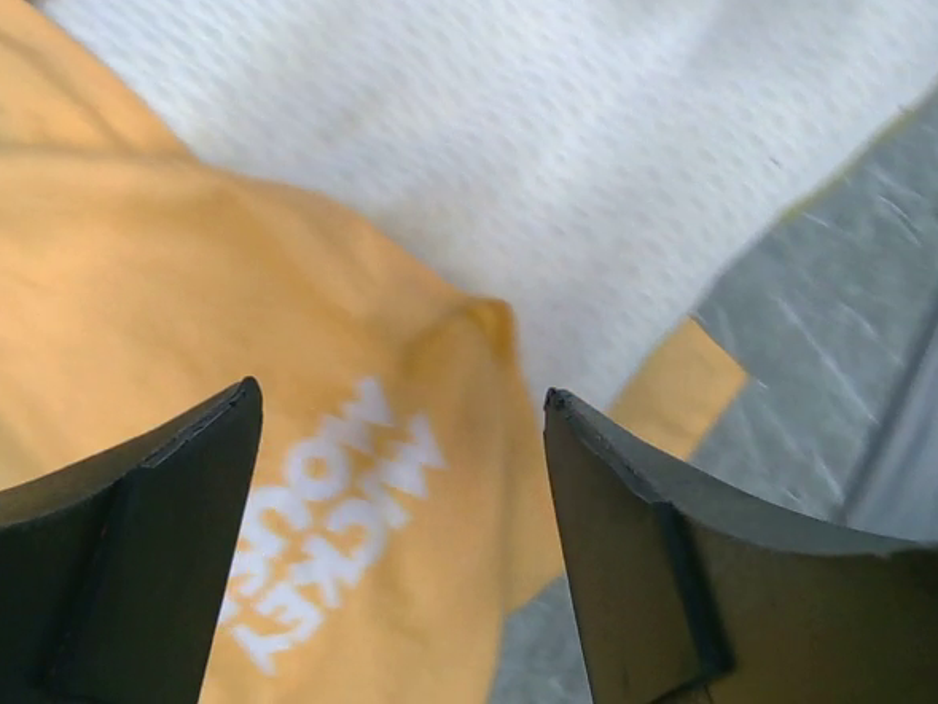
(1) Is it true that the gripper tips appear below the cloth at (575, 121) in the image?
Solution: Yes.
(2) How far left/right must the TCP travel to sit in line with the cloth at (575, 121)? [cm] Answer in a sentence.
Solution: To line the gripper up with the cloth at (575, 121), it needs to move 7.8 cm to the right.
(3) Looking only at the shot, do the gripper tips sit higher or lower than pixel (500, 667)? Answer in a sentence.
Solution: In the shot, the gripper tips appear higher than pixel (500, 667).
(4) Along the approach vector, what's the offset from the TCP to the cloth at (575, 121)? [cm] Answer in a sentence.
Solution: Measured along the approach axis, the fingertips are short of the cloth at (575, 121) by 19.7 cm.
